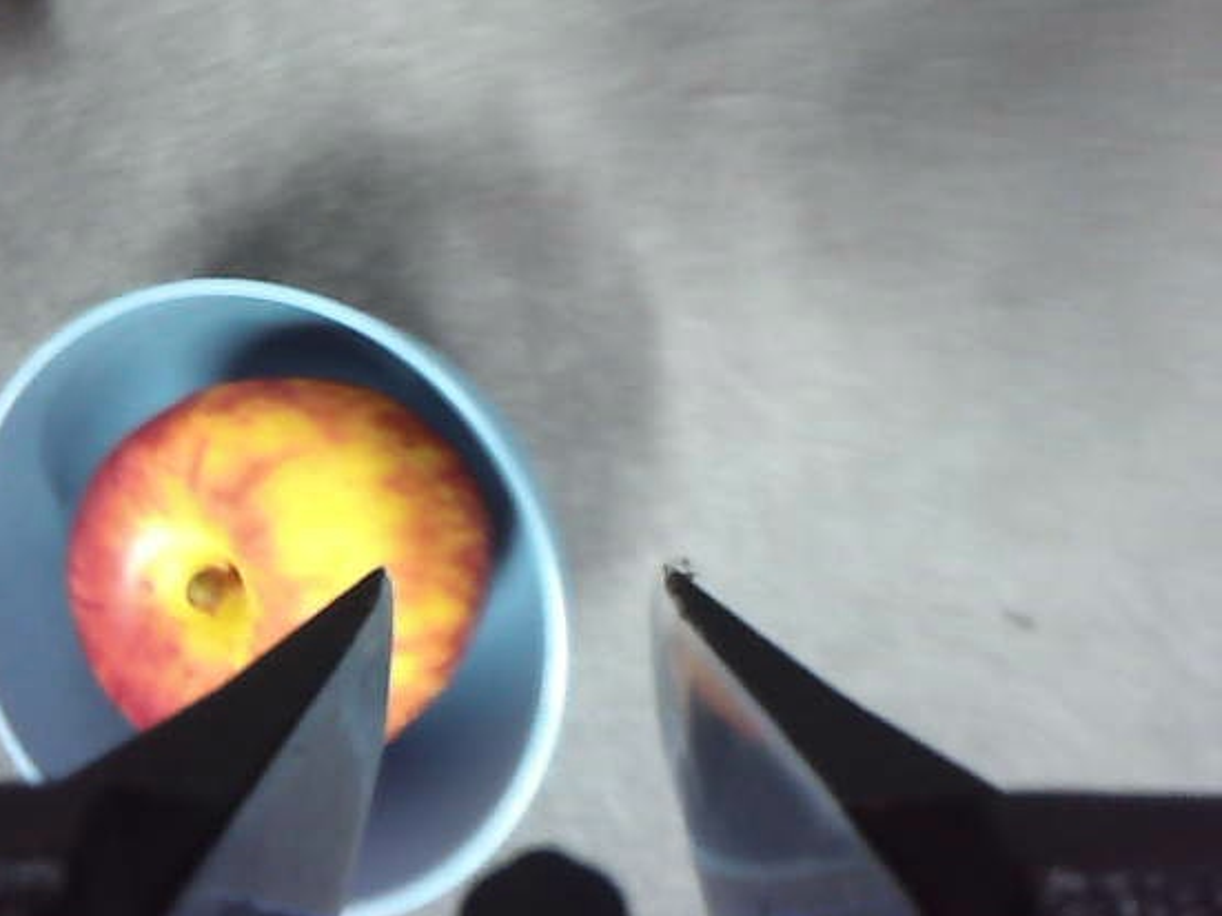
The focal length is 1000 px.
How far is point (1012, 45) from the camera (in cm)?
18.9
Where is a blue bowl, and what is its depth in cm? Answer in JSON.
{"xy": [25, 426], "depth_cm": 19.1}
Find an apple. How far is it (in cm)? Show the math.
Pixel: (267, 537)
Endpoints: (70, 548), (489, 562)
Size in the image = √((489 − 70)² + (562 − 548)²) = 419 px
True size ≈ 7.7 cm
Distance from the camera = focal length × true size / size in the image = 1000 × 7.7 / 419 = 18.4 cm
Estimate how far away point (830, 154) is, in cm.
20.0
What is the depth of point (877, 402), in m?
0.205
